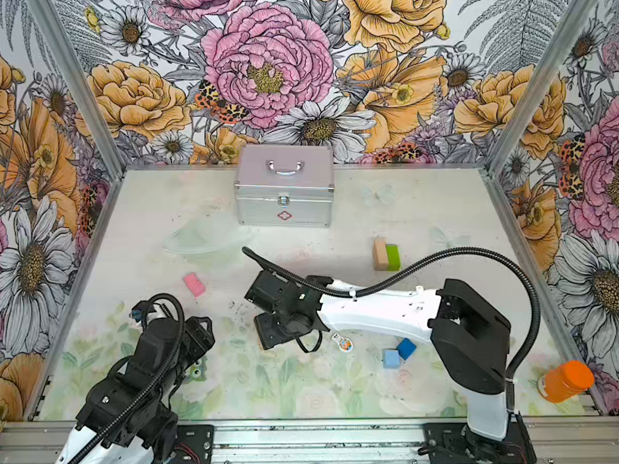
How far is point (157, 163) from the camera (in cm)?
127.4
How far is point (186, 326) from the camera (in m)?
0.714
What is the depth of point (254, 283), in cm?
67.1
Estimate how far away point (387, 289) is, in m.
0.553
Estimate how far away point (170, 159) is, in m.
1.266
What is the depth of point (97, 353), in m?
0.865
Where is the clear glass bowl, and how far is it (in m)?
(211, 244), 1.067 m
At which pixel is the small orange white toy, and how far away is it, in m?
(345, 344), 0.867 m
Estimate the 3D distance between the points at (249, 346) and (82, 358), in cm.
36.1
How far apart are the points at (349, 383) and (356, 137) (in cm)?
69.1
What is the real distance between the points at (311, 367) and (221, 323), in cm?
22.7
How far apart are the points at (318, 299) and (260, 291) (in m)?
0.120
